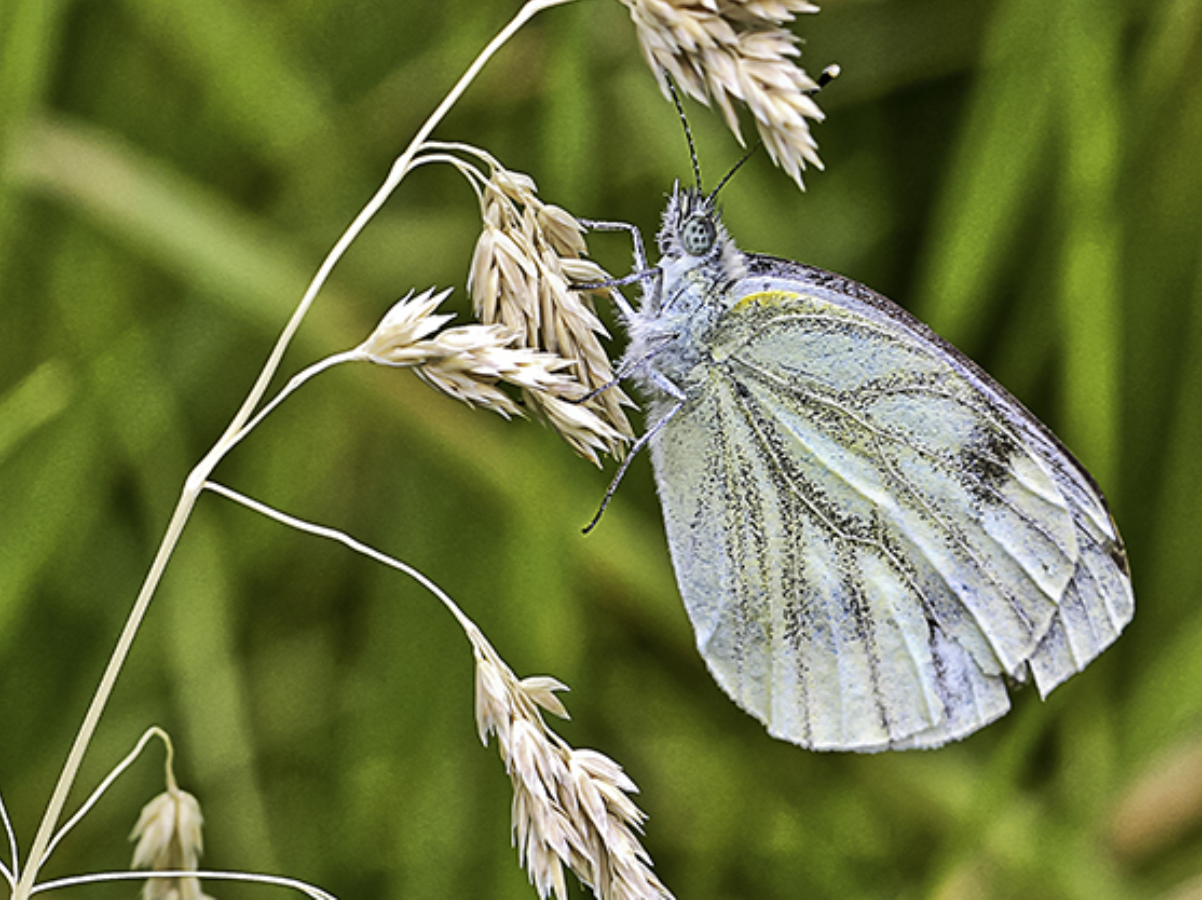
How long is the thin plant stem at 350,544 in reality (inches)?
0.5 inches.
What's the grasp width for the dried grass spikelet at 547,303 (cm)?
0.7 centimeters.
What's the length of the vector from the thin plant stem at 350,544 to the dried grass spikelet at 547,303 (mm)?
20 millimeters.
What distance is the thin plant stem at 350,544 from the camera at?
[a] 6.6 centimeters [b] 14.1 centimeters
a
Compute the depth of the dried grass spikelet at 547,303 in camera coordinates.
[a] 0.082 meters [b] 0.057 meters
a
